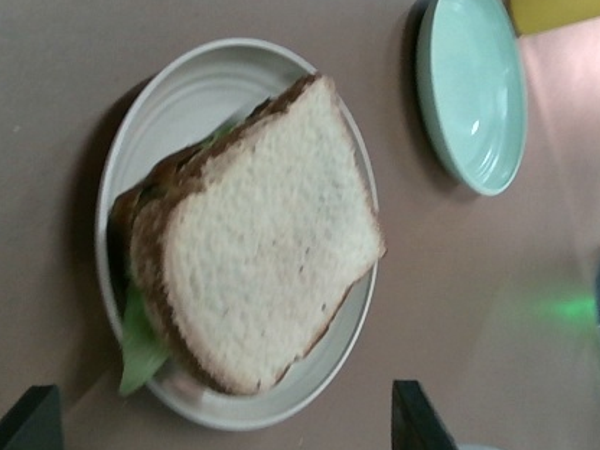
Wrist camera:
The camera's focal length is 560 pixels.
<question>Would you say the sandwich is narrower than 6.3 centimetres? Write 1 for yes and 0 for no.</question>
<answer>0</answer>
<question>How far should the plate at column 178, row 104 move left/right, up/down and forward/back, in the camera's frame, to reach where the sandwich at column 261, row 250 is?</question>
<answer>right: 4.3 centimetres / down: 6.9 centimetres / back: 4.7 centimetres</answer>
